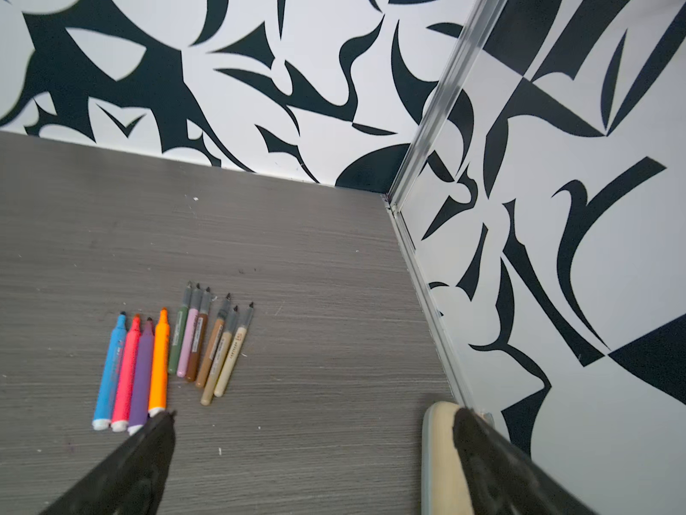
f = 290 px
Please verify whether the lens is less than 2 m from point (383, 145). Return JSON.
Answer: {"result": true}
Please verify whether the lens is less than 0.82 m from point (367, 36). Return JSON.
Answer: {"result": true}
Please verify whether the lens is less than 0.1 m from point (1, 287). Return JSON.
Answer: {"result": false}
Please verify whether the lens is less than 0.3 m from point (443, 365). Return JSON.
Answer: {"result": false}
